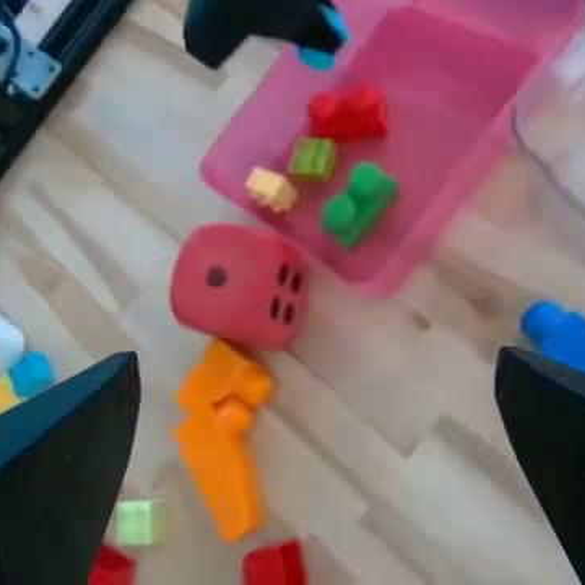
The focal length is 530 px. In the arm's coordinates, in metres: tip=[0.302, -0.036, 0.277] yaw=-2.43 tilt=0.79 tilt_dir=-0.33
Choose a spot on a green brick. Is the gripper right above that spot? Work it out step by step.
Green brick: at (356, 202)
Going straight down, the gripper lands at: (490, 432)
Offset right in the picture ~ -0.077 m
Offset up in the picture ~ 0.174 m
Picture right, in the arm's axes = (cos(yaw), sin(yaw)) = (cos(-2.43), sin(-2.43)) = (-0.757, -0.653)
Picture up, in the arm's axes = (-sin(yaw), cos(yaw)) = (0.653, -0.757)
Move = offset right * picture right + offset up * picture up = -0.077 * (-0.757, -0.653) + 0.174 * (0.653, -0.757) = (0.172, -0.081) m
Goal = tip + move = (0.302, -0.036) + (0.172, -0.081) = (0.474, -0.117) m
Distance to move = sqrt(0.172**2 + (-0.081)**2) = 0.190 m
Lined up (within 0.02 m)? 0.190 >= 0.02, so no
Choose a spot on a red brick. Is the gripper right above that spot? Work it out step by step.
Red brick: at (350, 111)
Going straight down, the gripper lands at: (490, 432)
Offset right in the picture ~ -0.077 m
Offset up in the picture ~ 0.255 m
Picture right, in the arm's axes = (cos(yaw), sin(yaw)) = (cos(-2.43), sin(-2.43)) = (-0.757, -0.653)
Picture up, in the arm's axes = (-sin(yaw), cos(yaw)) = (0.653, -0.757)
Move = offset right * picture right + offset up * picture up = -0.077 * (-0.757, -0.653) + 0.255 * (0.653, -0.757) = (0.225, -0.143) m
Goal = tip + move = (0.302, -0.036) + (0.225, -0.143) = (0.527, -0.179) m
Distance to move = sqrt(0.225**2 + (-0.143)**2) = 0.267 m
Lined up (within 0.02 m)? 0.267 >= 0.02, so no
